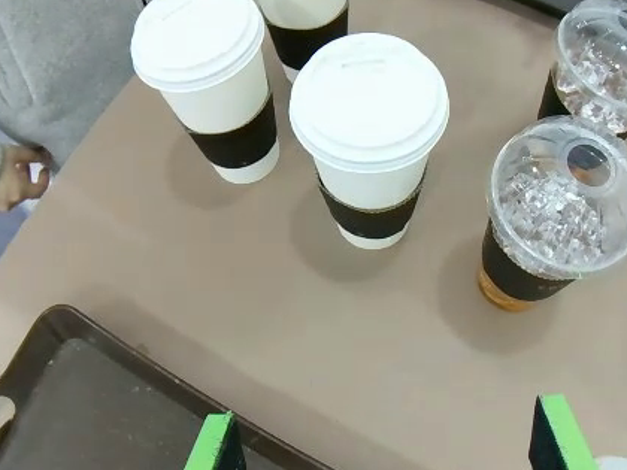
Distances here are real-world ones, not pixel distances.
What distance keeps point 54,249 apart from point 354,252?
275 mm

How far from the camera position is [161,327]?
424 millimetres

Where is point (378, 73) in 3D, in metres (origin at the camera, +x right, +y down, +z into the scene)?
(0.036, -0.090, 0.293)

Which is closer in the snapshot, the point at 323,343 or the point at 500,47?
the point at 323,343

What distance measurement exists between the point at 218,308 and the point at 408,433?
0.177m

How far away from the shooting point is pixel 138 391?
0.403m

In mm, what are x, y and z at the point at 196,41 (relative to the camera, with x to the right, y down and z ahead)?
(-73, -122, 319)

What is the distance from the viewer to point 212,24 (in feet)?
1.058

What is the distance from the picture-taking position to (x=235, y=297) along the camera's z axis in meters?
0.428

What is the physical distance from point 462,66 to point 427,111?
246mm

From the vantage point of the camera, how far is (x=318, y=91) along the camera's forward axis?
29.2cm

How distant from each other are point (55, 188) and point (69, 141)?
158 mm

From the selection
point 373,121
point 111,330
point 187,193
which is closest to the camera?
point 373,121

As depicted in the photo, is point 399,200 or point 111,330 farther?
point 111,330

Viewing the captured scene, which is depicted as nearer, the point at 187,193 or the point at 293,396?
the point at 293,396

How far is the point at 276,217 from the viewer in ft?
1.480

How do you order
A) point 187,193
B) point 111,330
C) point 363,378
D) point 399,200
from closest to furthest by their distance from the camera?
point 399,200 < point 363,378 < point 111,330 < point 187,193

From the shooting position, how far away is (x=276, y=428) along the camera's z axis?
38.4 cm

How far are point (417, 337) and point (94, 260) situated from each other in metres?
0.284

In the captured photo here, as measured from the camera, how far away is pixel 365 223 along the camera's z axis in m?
0.373

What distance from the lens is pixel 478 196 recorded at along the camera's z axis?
0.440 metres

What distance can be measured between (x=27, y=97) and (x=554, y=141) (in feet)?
1.747

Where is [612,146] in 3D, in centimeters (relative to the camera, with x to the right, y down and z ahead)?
(16.2, -4.9, 26.0)
